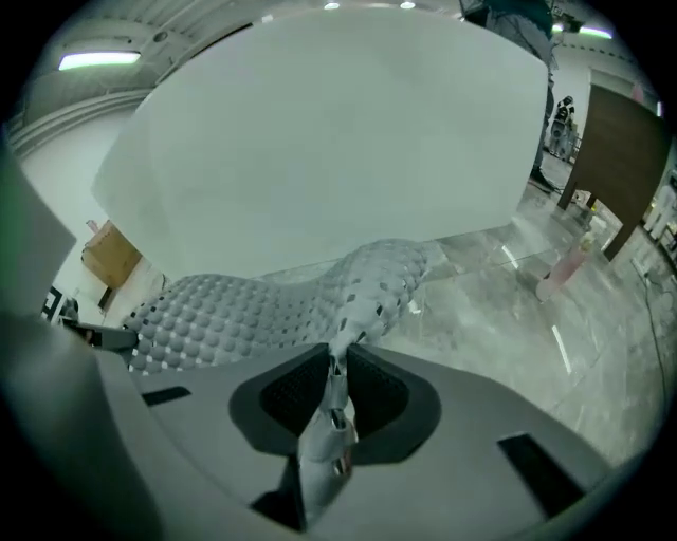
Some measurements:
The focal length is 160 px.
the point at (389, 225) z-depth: 0.431 meters.
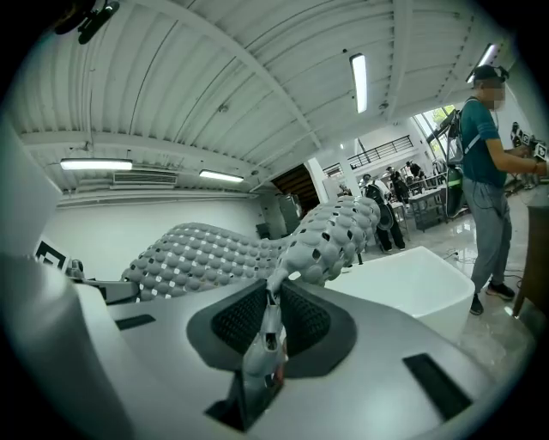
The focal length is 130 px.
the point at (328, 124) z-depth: 2.339 meters.
